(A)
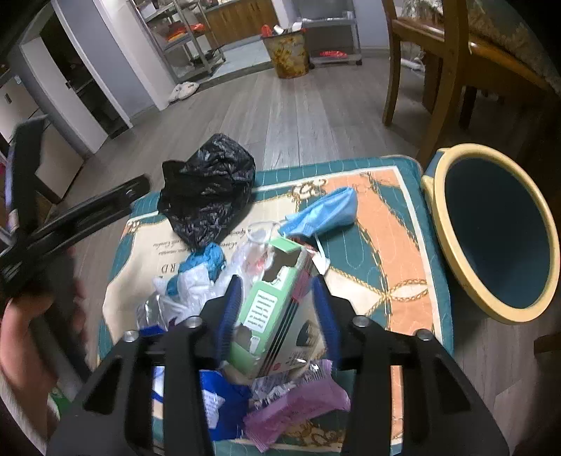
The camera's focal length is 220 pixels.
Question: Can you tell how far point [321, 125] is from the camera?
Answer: roughly 28.4 inches

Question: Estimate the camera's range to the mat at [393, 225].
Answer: roughly 8.8 inches

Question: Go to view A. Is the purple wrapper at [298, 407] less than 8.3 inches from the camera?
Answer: yes

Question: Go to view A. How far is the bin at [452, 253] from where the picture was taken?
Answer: roughly 6.3 inches

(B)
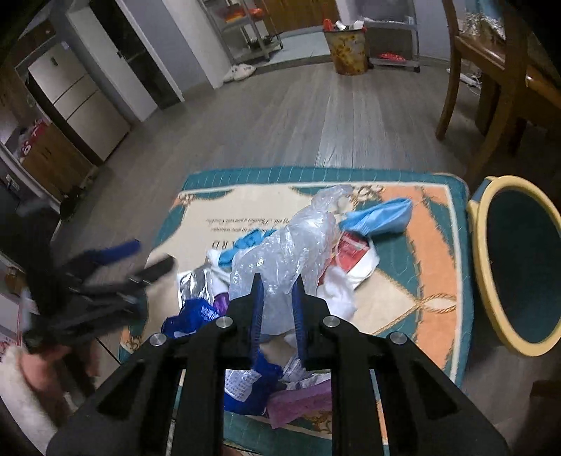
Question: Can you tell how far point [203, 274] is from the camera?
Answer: roughly 11.4 inches

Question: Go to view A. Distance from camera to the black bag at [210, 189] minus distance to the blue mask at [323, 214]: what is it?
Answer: roughly 2.1 inches

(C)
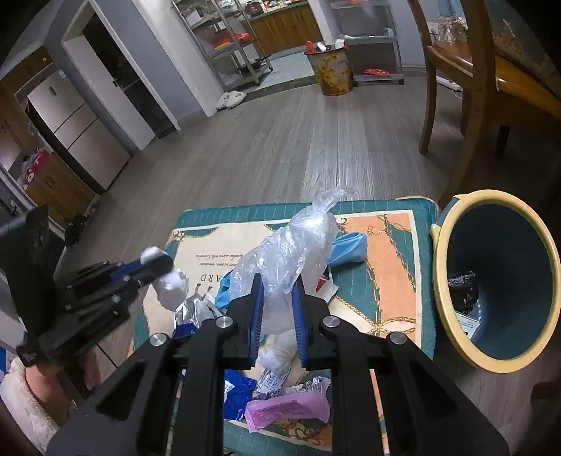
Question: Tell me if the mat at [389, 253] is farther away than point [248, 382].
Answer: yes

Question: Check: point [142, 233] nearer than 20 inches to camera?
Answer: no

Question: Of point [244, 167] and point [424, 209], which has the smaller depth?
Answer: point [424, 209]

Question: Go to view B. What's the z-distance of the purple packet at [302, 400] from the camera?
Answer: roughly 6.3 inches

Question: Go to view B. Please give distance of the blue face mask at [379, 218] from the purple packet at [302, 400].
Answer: roughly 8.1 inches

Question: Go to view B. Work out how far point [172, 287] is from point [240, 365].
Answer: roughly 11.4 inches

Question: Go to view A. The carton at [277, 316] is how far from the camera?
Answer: roughly 3.6 inches

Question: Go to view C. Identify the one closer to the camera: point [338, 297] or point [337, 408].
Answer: point [337, 408]

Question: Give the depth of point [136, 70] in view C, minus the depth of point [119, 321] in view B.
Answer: 43.3 inches

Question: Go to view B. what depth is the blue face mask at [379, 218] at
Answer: roughly 8.4 inches

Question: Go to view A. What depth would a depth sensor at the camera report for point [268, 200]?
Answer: roughly 11.5 inches

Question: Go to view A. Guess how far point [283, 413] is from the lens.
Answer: roughly 5.4 inches

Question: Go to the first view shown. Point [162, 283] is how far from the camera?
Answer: roughly 8.9 inches

